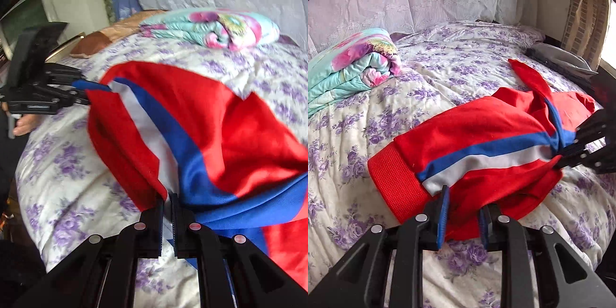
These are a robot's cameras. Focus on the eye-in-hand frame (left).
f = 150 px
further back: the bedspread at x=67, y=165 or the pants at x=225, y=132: bedspread
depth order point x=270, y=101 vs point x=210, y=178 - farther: point x=270, y=101
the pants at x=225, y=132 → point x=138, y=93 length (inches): 4
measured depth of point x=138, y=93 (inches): 6
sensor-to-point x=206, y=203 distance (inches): 4
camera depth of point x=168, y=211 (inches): 4
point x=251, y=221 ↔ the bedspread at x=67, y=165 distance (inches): 8
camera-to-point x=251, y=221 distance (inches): 4
